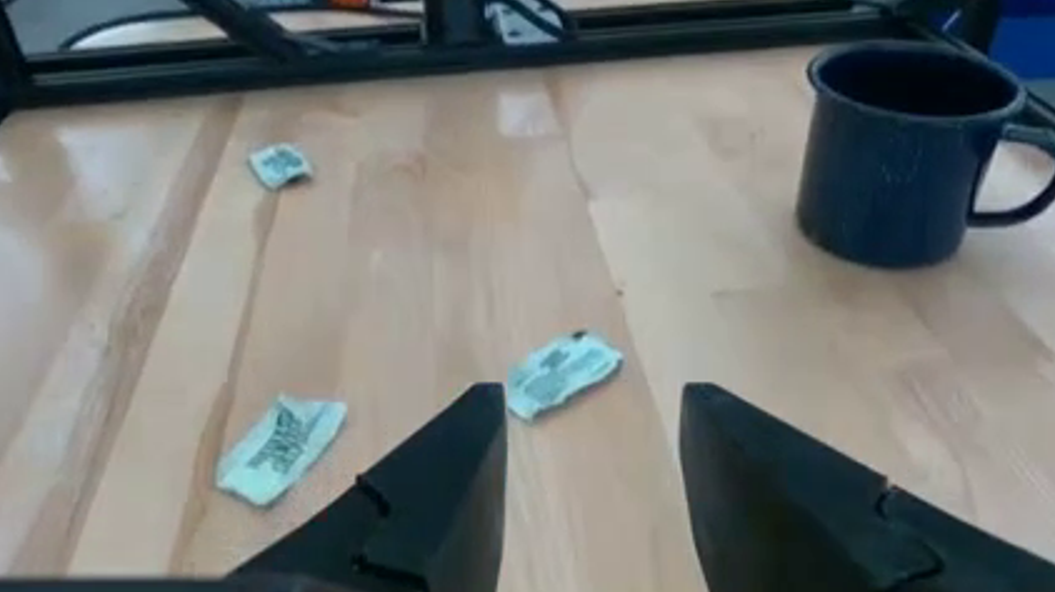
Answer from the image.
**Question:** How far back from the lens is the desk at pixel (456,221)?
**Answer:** about 47.5 centimetres

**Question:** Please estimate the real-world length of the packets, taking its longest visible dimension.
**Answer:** about 5.3 centimetres

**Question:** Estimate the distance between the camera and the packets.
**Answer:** about 33.8 centimetres

